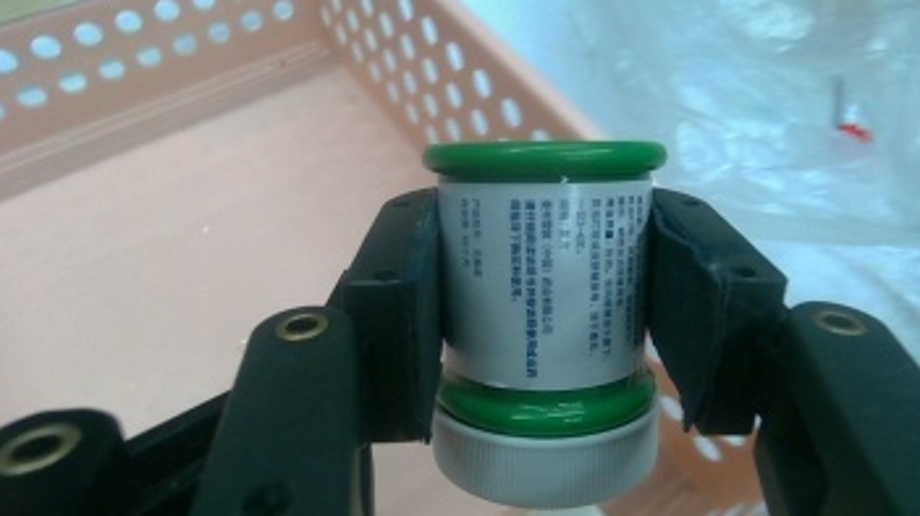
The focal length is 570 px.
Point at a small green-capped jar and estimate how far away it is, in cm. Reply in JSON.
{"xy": [543, 420], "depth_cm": 8.4}
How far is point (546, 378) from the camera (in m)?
0.082
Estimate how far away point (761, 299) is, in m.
0.067
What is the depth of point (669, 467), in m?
0.183
